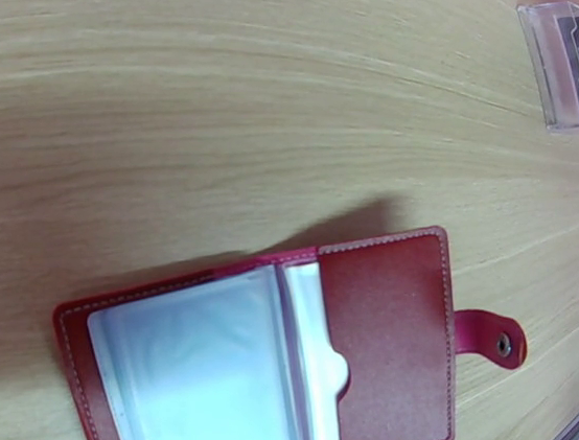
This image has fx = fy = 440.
the point at x=246, y=276 range from camera	15.1 centimeters.
the point at x=71, y=407 depth	12.6 centimeters.
shallower of the point at x=334, y=172 and the point at x=139, y=163	The point at x=139, y=163.
